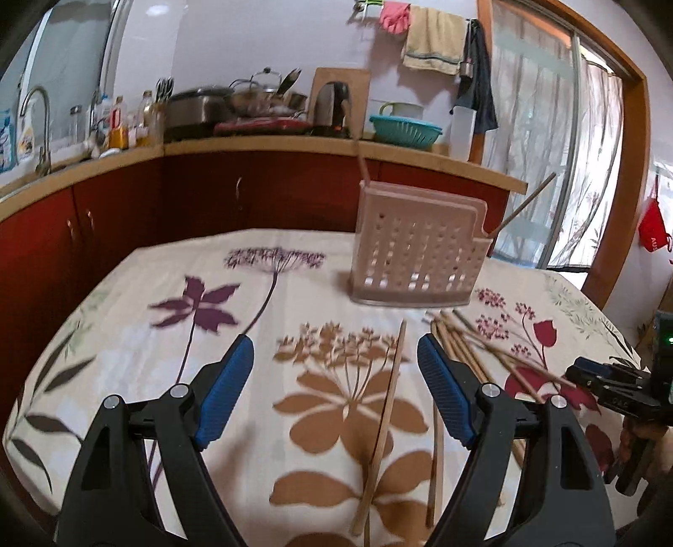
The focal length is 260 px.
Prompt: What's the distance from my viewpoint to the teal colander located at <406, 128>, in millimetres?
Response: 792 mm

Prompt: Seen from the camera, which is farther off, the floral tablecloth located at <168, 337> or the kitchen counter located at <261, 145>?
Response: the kitchen counter

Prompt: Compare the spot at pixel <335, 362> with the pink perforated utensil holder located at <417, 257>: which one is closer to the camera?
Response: the spot at pixel <335, 362>

